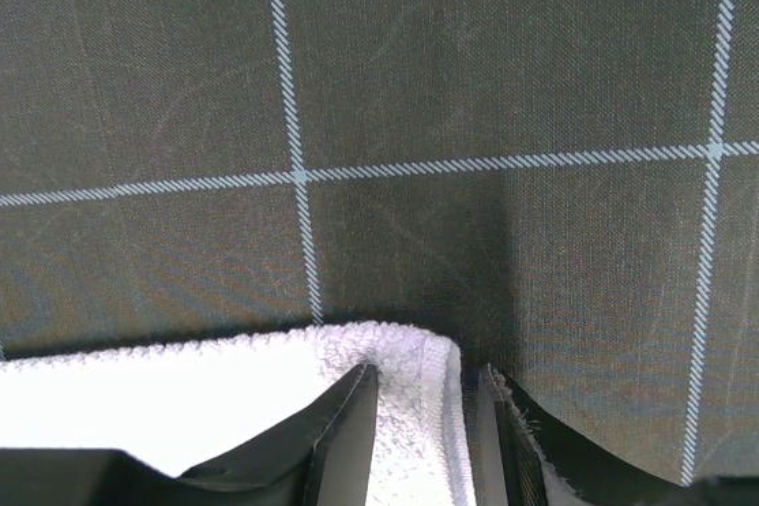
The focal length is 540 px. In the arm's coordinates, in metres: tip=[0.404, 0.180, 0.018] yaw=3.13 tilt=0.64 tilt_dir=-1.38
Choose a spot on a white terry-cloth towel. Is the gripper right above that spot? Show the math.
White terry-cloth towel: pixel (175, 404)
Going straight down, the gripper lands at: (425, 382)
Gap right in the picture ≈ -0.076 m
Gap up in the picture ≈ -0.011 m
Picture right, in the arm's axes = (cos(yaw), sin(yaw)) = (cos(3.13), sin(3.13)) = (-1.000, 0.012)
Picture up, in the arm's axes = (-sin(yaw), cos(yaw)) = (-0.012, -1.000)
Move = gap right × picture right + gap up × picture up = -0.076 × (-1.000, 0.012) + (-0.011) × (-0.012, -1.000) = (0.076, 0.010) m
Target = tip + move = (0.404, 0.180) + (0.076, 0.010) = (0.480, 0.190) m
Distance to move = √(0.076² + 0.010²) = 0.077 m
Lined up (within 0.02 m)? 0.077 ≥ 0.02, so no
